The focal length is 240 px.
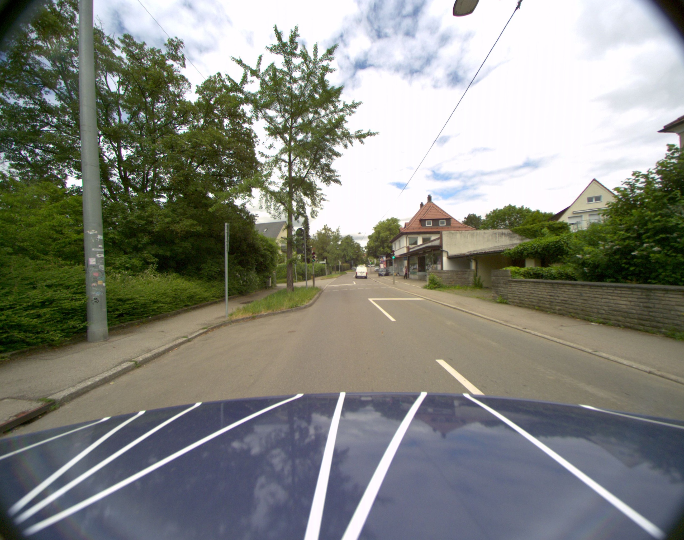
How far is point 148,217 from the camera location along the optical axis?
959 cm

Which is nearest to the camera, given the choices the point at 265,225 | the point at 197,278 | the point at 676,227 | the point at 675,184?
the point at 676,227

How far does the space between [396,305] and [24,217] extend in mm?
11422

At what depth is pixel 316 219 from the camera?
11957 mm

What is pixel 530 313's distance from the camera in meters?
7.67

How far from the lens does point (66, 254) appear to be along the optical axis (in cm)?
718

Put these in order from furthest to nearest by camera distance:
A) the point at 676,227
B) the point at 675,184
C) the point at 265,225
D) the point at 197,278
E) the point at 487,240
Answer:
the point at 265,225
the point at 487,240
the point at 197,278
the point at 675,184
the point at 676,227

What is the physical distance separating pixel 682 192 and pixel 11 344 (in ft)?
46.3

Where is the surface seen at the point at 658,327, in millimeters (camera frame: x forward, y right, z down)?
(4723, 6186, 1069)

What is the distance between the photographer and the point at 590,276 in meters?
6.98

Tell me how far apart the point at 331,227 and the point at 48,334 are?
5719 cm

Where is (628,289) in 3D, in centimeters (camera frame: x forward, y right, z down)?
(538, 638, 38)

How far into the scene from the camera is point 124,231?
9497mm

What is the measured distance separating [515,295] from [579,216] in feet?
113

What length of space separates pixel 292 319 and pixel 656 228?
31.8 feet

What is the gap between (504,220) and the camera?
233 ft

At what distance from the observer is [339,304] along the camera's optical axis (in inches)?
452

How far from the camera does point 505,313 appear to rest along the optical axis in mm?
7966

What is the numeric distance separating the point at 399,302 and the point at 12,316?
11.3m

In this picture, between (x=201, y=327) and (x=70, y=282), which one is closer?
(x=70, y=282)

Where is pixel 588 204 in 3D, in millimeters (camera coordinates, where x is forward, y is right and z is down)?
(30403, 31073, -8608)

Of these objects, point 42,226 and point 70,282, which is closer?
point 70,282

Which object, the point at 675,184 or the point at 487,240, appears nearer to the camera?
the point at 675,184
